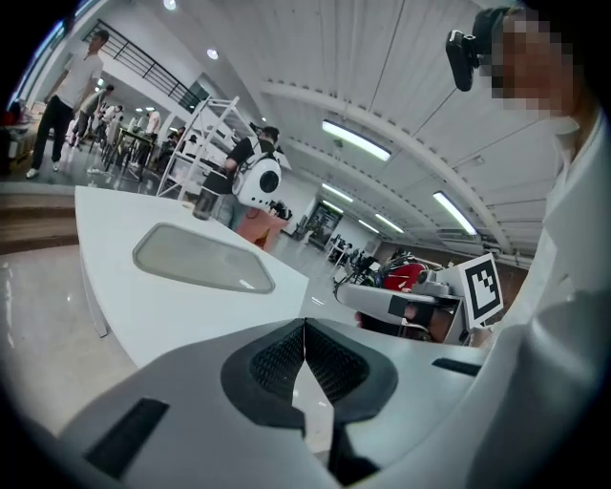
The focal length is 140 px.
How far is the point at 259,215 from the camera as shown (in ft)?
5.526

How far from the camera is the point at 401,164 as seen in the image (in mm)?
2234

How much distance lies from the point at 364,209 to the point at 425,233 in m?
2.158

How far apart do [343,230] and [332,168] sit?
6.388 feet

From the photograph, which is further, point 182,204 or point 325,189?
point 325,189

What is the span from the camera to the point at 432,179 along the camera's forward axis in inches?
77.77

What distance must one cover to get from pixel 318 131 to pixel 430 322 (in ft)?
12.033

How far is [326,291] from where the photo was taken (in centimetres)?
281.5

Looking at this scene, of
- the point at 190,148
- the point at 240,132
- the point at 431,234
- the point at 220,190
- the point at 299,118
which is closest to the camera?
the point at 220,190

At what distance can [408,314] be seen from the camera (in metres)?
0.133

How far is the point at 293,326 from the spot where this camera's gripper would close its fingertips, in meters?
0.022

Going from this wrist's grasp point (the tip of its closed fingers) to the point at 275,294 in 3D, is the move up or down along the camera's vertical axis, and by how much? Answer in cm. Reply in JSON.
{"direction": "down", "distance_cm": 8.6}

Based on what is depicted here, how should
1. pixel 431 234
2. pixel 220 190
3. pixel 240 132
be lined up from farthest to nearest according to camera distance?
pixel 431 234, pixel 240 132, pixel 220 190

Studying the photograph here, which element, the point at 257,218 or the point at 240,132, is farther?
the point at 240,132

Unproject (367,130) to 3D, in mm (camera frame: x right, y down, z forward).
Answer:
(1036, -1913, 1904)

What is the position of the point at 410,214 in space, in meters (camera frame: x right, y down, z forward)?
(3.089, -0.920, 3.631)

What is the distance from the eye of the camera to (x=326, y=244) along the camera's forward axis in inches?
182.95

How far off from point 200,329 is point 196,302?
2.38 inches

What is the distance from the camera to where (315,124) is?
8.194ft

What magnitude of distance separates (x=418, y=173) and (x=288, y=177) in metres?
3.789

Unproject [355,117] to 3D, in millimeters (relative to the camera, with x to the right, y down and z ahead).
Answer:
(740, -1851, 1619)

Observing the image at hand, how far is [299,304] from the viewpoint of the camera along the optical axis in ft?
1.357

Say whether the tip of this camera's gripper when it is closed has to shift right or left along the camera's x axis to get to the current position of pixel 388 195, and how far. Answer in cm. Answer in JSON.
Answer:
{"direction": "right", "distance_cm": 221.9}

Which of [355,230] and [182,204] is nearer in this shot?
[182,204]

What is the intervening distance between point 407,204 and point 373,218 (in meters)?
1.181

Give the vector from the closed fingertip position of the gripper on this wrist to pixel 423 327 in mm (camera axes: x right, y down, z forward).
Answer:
(130, 41, 16)

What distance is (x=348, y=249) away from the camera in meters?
4.621
